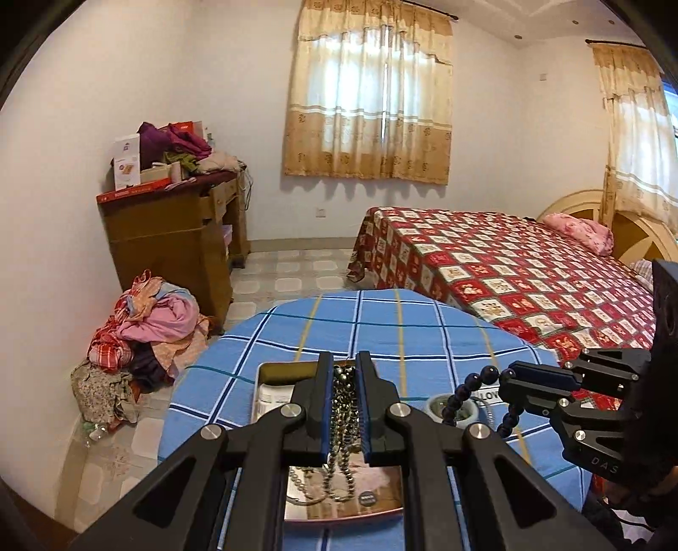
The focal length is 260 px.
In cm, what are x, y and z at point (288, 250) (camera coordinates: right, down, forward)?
(-48.8, -38.3, 233.2)

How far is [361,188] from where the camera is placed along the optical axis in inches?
85.68

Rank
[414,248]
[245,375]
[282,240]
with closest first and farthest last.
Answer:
1. [245,375]
2. [414,248]
3. [282,240]

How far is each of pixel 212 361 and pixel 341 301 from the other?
26.6 centimetres

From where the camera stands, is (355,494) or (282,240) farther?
(282,240)

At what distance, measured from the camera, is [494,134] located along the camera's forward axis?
1.96m

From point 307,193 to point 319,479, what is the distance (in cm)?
218.7

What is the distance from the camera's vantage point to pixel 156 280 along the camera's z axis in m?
0.99

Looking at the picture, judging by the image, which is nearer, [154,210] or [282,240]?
[154,210]

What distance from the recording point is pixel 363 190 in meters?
2.18

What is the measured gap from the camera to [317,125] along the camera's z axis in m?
1.78

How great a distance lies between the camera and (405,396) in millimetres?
325

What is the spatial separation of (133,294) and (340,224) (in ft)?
5.99

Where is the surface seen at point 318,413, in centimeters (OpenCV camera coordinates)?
(-0.8, 3.9, 7.8)

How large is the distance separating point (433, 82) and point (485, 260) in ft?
6.59

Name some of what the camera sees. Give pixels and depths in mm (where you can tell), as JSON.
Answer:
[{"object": "pale green bangle", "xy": [432, 407]}, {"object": "bracelet", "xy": [469, 388]}, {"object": "open pink tin", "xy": [271, 371], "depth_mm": 316}]

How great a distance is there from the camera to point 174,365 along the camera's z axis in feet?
3.02

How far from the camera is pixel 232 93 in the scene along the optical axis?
152.2cm
